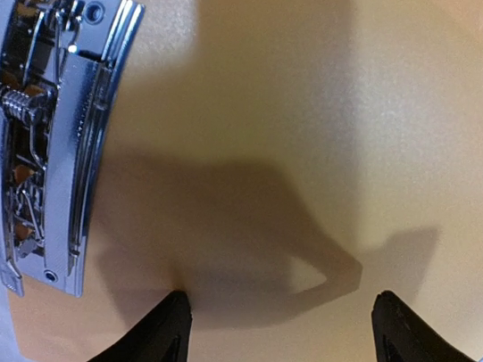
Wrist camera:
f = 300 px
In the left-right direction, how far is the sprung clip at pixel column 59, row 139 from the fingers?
Close to 55 millimeters to the left.
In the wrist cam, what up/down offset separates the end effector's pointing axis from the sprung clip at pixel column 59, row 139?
64 millimeters up relative to the gripper axis.
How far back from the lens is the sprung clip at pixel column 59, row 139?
Somewhere near 62 millimeters.
